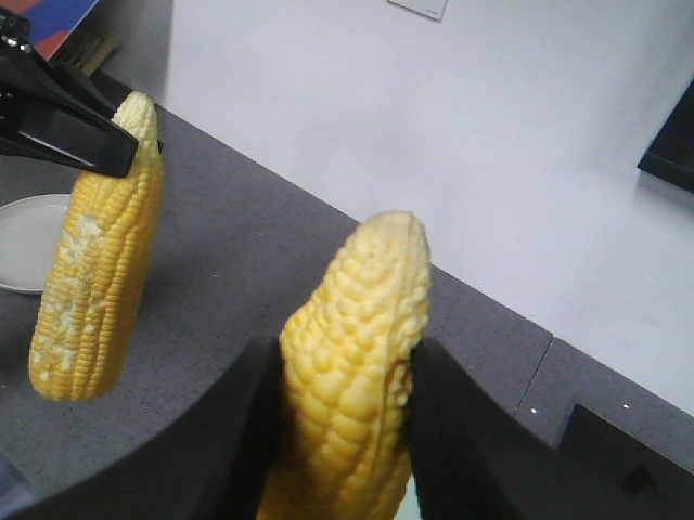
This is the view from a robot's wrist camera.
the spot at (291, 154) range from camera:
94.2 centimetres
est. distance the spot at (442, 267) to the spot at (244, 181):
37.4 centimetres
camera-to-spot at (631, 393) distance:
75.0 centimetres
